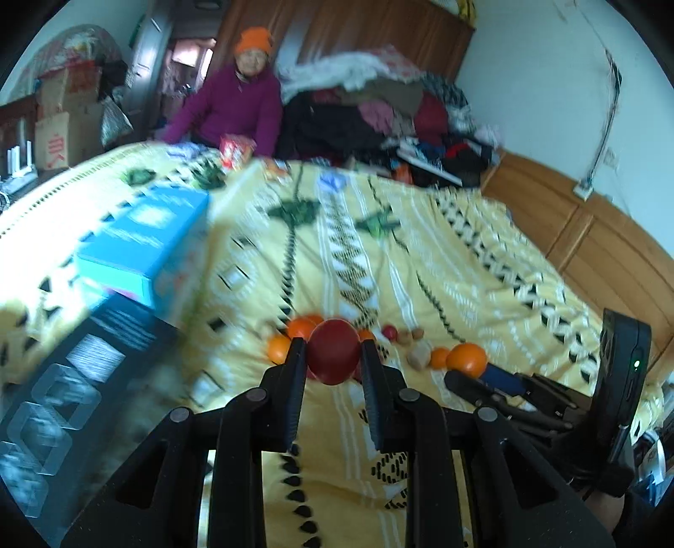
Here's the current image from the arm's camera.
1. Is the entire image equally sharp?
No, parts of the image are blurred, most noticeably the boxes on the left side.
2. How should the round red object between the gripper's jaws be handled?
With a gentle, steady grip.
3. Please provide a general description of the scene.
The photograph shows a bedroom in which a black gripper holds a round red object above a bed with a patterned yellow cover. Several small round items and some boxes rest on the bed. In the background, a person in a purple top and an orange hat is near a large pile of clothes and fabric.
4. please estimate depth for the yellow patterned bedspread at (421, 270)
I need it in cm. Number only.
61.2
